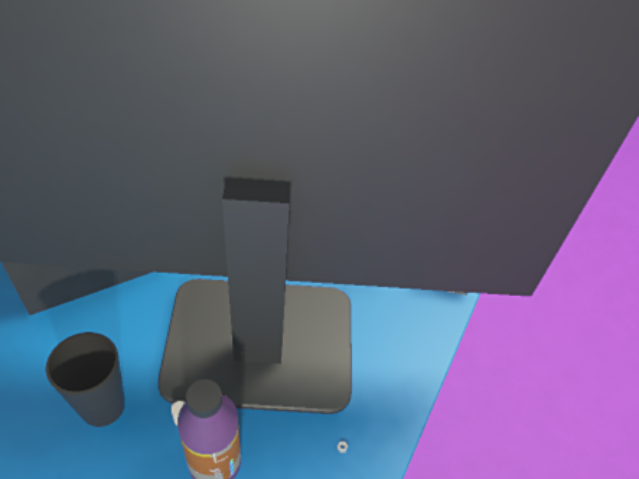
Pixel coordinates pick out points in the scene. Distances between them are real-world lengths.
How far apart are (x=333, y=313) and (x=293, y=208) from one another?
248 mm

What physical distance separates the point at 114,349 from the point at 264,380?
0.175m

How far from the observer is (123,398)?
2.156ft

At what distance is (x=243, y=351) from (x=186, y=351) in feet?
0.235

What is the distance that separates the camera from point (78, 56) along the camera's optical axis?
17.11 inches

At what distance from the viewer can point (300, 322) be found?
2.460 feet

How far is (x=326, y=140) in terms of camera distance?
0.488 m

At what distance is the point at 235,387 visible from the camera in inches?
27.09

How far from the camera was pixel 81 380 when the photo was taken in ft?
2.151

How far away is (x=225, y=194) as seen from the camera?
0.507 meters

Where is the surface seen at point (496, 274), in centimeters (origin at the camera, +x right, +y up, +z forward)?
(17.5, -3.5, 61.5)

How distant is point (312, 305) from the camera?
30.21 inches

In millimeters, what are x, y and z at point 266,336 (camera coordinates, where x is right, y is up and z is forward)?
(-58, -106, 666)

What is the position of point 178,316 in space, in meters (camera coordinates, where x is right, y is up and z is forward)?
(-0.172, -0.094, 0.742)

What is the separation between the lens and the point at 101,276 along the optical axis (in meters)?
0.752
